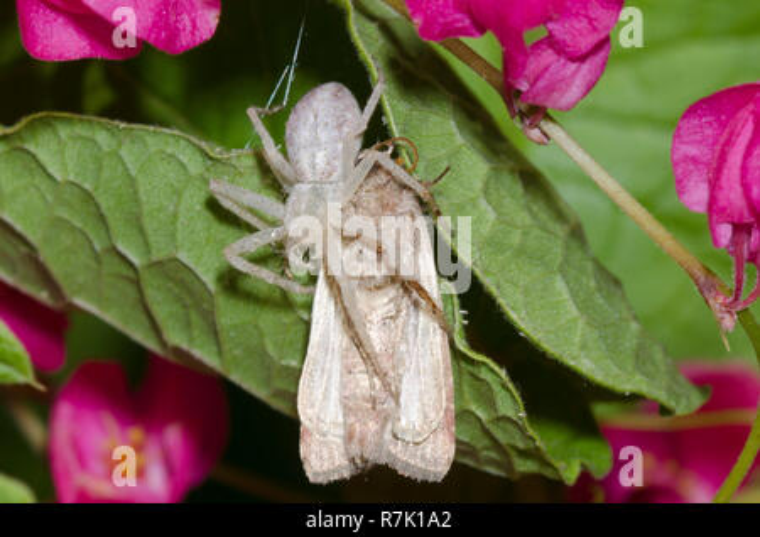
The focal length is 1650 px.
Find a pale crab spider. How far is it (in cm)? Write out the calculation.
Position in the image: (313, 186)
Opposite edges: (299, 291), (326, 85)
Apparent size = sqrt((326 - 299)**2 + (291 - 85)**2) = 208 px
Real size ~ 1.1 cm
Depth = focal length * real size / apparent size = 1650 * 1.1 / 208 = 8.7 cm
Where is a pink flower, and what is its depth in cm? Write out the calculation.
Position in the image: (137, 424)
Opposite edges: (51, 450), (227, 414)
Apparent size = sqrt((227 - 51)**2 + (450 - 414)**2) = 180 px
Real size ~ 1.2 cm
Depth = focal length * real size / apparent size = 1650 * 1.2 / 180 = 11.0 cm
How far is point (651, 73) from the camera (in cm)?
11.0
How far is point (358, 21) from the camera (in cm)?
8.7
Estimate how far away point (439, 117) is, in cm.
8.9
